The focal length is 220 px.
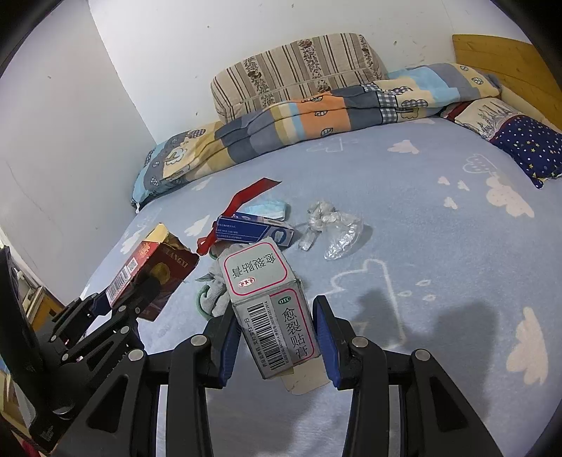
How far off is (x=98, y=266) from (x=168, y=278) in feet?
2.753

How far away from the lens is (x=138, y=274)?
0.145m

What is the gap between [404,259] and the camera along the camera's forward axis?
24.9 cm

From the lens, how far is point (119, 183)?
2.820 ft

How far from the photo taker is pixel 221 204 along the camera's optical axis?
57.6 cm

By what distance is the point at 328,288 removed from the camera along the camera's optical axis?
0.268 metres

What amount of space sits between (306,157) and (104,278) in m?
0.788

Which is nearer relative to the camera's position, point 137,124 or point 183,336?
point 183,336

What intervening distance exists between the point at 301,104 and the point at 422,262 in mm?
666

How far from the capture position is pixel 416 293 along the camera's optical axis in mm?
210

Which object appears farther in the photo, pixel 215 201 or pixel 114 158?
pixel 114 158

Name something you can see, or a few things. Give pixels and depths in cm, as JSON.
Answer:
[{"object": "blue box", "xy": [255, 230], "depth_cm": 30.2}, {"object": "blue mask", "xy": [269, 207], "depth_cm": 41.9}, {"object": "grey-green rag", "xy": [213, 295], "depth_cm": 28.0}, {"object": "red ribbon", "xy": [235, 202], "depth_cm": 28.3}, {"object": "grey medicine box", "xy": [269, 302], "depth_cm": 9.7}]

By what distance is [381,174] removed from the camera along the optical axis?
0.409 metres

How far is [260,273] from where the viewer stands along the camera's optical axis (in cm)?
10.4

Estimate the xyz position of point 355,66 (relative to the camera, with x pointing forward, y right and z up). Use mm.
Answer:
(617, 320, 714)

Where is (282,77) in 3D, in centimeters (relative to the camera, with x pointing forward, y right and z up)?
(73.6, 2.3, 71.1)

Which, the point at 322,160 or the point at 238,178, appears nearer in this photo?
the point at 322,160

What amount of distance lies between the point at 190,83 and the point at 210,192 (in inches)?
29.67
